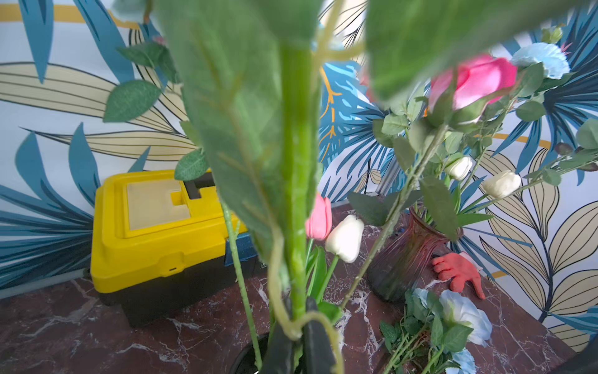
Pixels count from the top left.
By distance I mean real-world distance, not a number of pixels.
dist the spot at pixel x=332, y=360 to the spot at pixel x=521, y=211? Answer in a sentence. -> That's roughly 830 mm.
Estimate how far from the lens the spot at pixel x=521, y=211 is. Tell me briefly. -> Approximately 600 mm.
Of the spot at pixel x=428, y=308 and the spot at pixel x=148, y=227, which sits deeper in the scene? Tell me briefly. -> The spot at pixel x=428, y=308.
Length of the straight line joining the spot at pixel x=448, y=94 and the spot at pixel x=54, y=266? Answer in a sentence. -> It comes to 612 mm.
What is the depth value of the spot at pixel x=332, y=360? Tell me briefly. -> Roughly 61 mm.
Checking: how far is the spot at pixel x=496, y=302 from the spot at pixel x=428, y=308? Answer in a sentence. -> That's roughly 319 mm.
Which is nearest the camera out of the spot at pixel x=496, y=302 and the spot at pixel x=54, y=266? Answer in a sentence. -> The spot at pixel x=54, y=266 sits closer.
